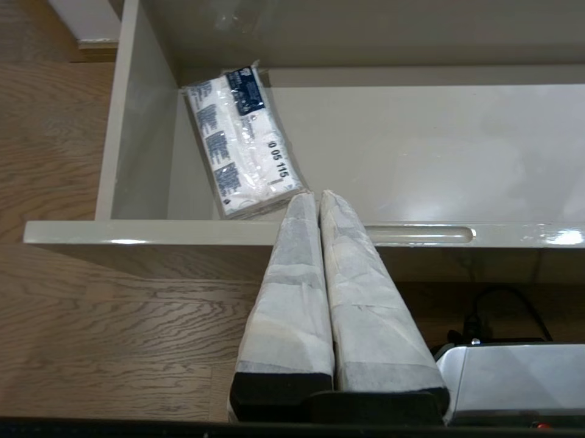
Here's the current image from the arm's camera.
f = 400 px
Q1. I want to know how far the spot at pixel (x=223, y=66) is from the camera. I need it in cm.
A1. 56.8 centimeters

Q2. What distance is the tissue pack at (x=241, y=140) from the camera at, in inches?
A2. 19.9 inches

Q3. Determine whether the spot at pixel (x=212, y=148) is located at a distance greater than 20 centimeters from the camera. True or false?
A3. True

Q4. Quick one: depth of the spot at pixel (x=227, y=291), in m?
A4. 0.881 meters

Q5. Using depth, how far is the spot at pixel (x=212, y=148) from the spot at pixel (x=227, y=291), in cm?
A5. 45.4 centimeters

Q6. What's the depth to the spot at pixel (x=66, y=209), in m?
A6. 0.952 meters

